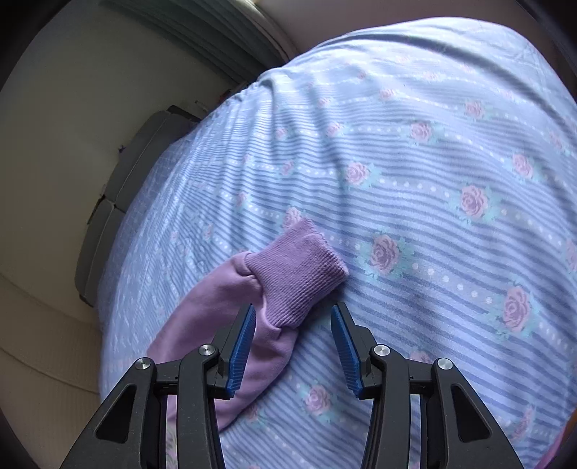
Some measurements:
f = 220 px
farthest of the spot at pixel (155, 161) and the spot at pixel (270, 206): The spot at pixel (155, 161)
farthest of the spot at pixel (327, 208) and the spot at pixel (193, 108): The spot at pixel (193, 108)
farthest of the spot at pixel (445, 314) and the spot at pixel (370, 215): The spot at pixel (370, 215)
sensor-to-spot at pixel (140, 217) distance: 108 cm
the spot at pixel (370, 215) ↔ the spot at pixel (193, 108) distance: 223 cm
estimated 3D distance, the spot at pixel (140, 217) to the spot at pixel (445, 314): 141 cm
